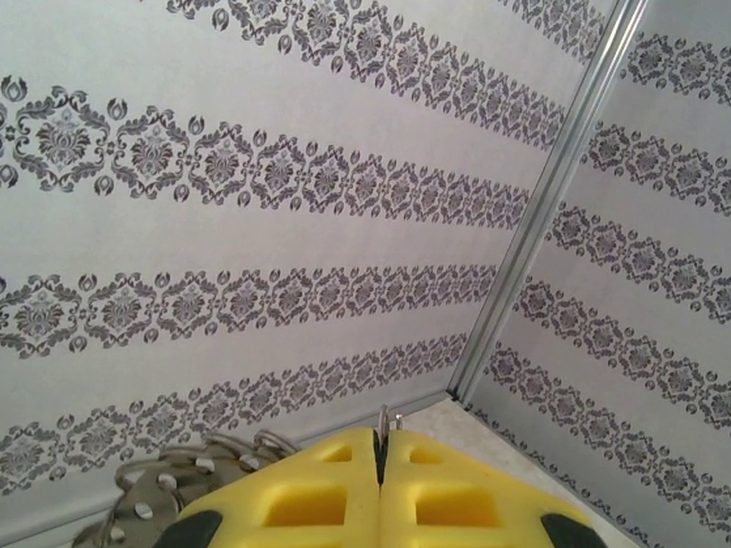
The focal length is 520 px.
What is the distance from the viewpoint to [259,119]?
0.436m

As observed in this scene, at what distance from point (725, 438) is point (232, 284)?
684mm

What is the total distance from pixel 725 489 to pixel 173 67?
32.94 inches

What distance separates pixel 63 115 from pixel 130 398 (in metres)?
0.257

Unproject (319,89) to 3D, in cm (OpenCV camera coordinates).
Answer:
(-4.1, -16.6, 46.4)

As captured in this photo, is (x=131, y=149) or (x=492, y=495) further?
(x=131, y=149)

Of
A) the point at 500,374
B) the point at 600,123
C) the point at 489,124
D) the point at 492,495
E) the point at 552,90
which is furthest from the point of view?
the point at 500,374

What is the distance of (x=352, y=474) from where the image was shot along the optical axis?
7.5 centimetres

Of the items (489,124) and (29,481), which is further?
(489,124)

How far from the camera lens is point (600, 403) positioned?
2.621ft

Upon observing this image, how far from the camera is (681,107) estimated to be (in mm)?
709

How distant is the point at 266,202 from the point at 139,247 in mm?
120

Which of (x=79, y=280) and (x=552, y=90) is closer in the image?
(x=79, y=280)

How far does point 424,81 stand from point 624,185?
399 mm

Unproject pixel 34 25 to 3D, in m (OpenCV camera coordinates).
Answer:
(-0.196, -0.147, 0.304)

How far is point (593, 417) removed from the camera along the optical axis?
0.809 metres

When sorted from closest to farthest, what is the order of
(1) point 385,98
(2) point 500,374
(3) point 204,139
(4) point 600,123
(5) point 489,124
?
(3) point 204,139
(1) point 385,98
(5) point 489,124
(4) point 600,123
(2) point 500,374

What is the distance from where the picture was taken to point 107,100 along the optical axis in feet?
1.145

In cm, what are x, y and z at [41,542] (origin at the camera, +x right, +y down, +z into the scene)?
(-27.7, 22.9, 44.4)

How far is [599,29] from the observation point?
74.5cm

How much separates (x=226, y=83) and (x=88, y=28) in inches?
4.07

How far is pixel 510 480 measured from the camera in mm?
73

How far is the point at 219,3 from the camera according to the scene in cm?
37.0
